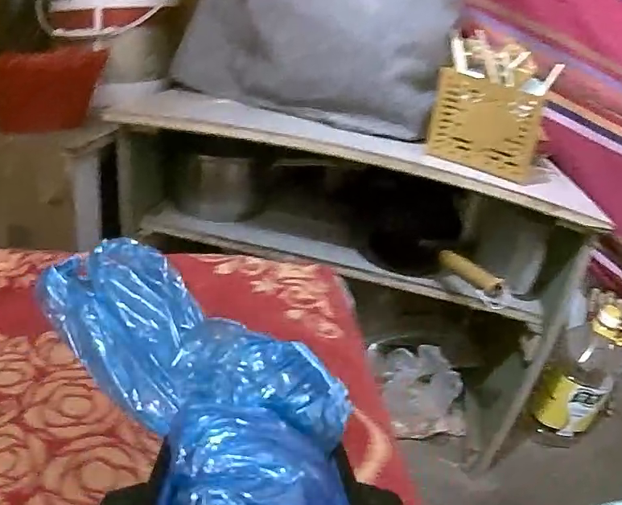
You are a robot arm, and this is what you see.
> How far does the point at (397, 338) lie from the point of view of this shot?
36.8 inches
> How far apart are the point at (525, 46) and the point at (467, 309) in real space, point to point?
23.1 inches
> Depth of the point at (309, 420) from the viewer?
4.3 inches
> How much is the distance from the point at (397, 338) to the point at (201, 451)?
34.2 inches
